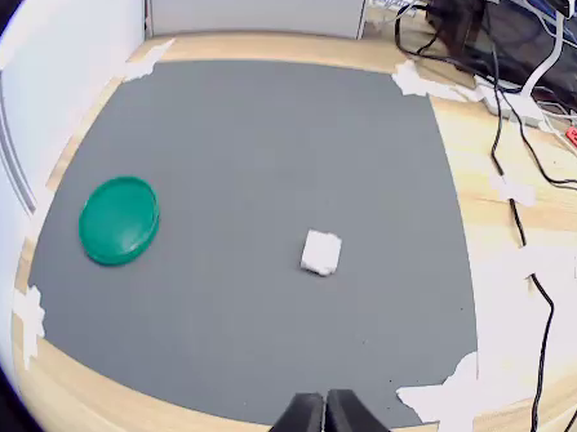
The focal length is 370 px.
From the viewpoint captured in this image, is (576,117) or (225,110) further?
(576,117)

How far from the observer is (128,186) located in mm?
285

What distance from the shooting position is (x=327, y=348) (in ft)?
0.715

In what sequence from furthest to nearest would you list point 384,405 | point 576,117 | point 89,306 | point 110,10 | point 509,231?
point 576,117, point 110,10, point 509,231, point 89,306, point 384,405

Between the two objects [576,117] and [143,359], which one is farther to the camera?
[576,117]

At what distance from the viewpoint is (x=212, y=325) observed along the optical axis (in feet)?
0.736

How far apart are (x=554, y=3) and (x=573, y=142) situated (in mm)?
231

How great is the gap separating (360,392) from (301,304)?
0.074 metres

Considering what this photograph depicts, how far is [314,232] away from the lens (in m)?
0.260

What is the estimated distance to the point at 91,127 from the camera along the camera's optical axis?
340 millimetres

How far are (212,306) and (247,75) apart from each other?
0.876ft

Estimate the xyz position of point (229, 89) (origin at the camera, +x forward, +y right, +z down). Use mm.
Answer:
(369, -66, -134)

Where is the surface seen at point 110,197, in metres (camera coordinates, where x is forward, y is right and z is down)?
(0.278, -0.158, -0.013)

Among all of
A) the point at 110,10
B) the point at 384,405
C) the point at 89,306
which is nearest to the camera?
the point at 384,405

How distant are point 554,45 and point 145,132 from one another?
576 mm

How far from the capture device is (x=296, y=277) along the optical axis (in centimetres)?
24.8

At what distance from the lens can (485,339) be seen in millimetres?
216

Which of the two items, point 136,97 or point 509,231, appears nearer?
point 509,231

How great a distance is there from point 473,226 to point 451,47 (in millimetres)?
324

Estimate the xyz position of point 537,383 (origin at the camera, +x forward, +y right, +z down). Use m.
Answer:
(0.183, 0.196, 0.144)

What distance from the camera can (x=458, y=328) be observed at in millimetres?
223

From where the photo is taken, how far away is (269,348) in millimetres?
217

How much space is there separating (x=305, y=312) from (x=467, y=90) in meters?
0.354
